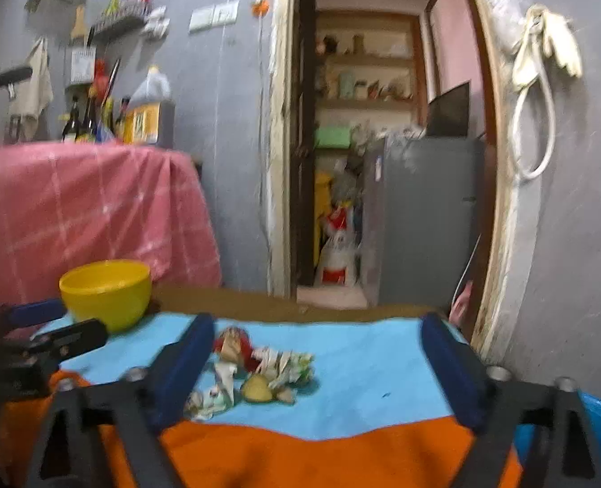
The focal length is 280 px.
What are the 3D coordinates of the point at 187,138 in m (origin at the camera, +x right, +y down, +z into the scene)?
(-0.341, -0.312, 0.730)

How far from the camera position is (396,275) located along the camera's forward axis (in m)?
1.11

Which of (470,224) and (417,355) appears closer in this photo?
(417,355)

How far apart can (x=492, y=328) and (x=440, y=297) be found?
37.9 centimetres

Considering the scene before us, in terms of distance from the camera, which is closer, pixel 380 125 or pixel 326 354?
pixel 326 354

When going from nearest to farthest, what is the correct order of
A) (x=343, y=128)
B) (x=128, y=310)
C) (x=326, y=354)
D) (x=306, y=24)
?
(x=326, y=354), (x=128, y=310), (x=306, y=24), (x=343, y=128)

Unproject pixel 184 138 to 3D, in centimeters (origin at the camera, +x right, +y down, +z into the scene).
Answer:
(-35.2, -31.5, 73.1)

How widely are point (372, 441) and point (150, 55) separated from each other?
110.5cm

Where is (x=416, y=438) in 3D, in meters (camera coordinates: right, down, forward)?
(0.068, 0.117, 0.123)

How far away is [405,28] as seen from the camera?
60.36 inches

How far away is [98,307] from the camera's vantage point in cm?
23.8

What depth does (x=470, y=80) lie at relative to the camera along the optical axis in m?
0.98

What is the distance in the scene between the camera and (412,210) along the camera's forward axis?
3.396 feet

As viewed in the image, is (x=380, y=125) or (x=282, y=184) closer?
(x=282, y=184)

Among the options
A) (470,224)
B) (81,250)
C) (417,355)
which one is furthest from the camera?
(470,224)

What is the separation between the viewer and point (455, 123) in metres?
1.05

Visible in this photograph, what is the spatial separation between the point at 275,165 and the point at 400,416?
0.68 m

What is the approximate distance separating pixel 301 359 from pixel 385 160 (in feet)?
3.14

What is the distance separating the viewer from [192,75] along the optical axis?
0.68 meters

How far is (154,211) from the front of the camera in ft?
1.67

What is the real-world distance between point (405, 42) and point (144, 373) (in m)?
2.37

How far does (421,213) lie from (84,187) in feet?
3.57

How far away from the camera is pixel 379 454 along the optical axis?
121 mm
